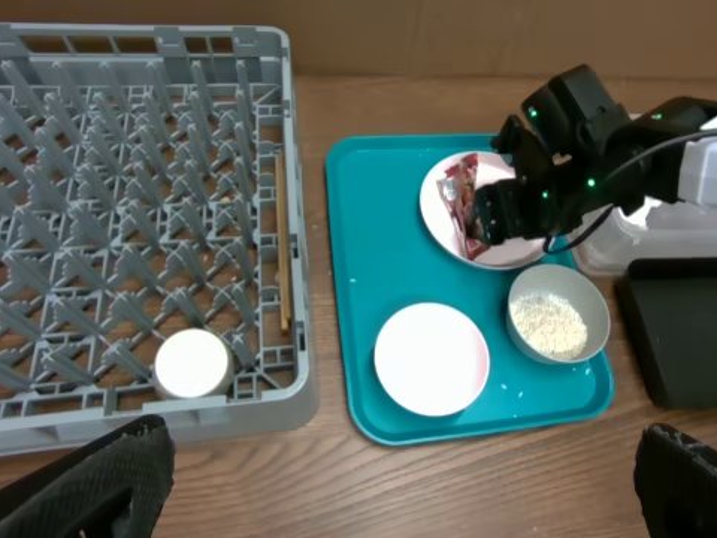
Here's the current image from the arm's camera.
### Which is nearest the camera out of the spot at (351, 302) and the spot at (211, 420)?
the spot at (211, 420)

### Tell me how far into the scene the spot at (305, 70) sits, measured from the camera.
748 millimetres

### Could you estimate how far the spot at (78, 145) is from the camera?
634 millimetres

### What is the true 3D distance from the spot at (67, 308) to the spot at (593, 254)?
598 millimetres

